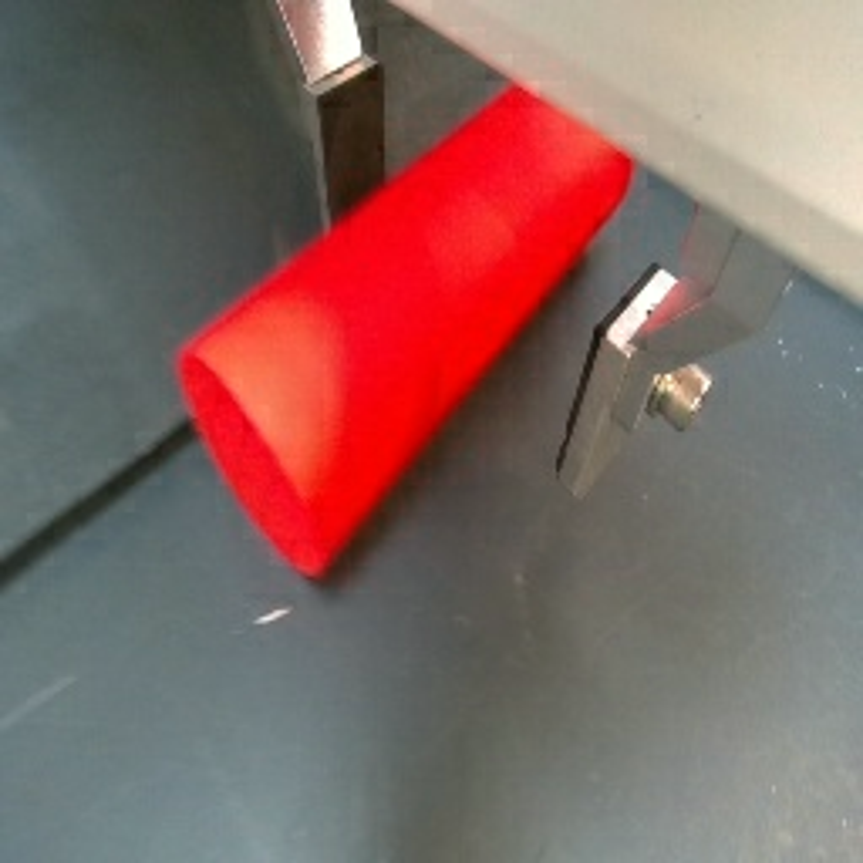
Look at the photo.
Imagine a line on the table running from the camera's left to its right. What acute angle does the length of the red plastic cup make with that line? 47 deg.
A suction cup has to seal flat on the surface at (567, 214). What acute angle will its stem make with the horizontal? 27 deg.
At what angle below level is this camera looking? 51 deg.
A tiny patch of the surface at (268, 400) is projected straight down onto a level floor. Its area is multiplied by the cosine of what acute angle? 27 deg.
